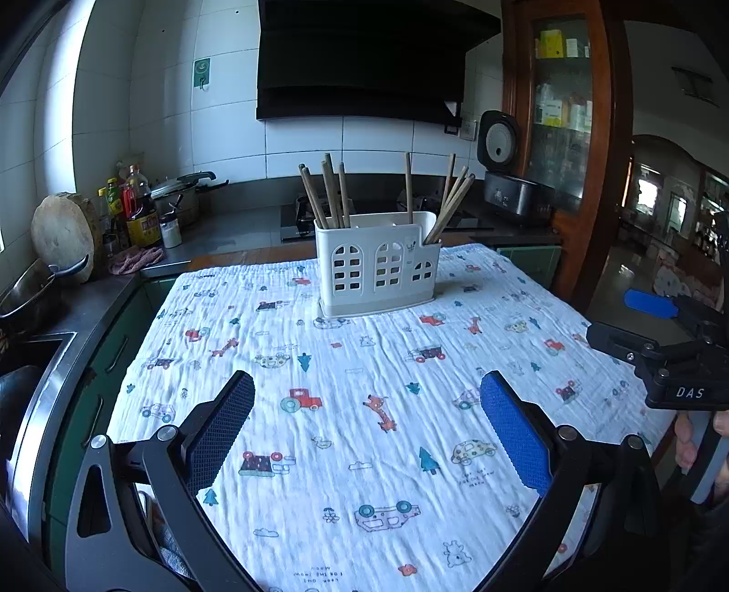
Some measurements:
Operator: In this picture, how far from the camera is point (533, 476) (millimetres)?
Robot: It's roughly 61 millimetres from the lens.
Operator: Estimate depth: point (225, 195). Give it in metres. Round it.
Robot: Close to 1.02 metres.
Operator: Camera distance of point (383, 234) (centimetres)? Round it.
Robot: The depth is 38 centimetres.
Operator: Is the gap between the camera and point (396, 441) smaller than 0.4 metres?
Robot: yes
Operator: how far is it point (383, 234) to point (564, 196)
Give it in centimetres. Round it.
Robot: Estimated: 115 centimetres.
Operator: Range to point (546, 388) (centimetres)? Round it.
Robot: About 30 centimetres.
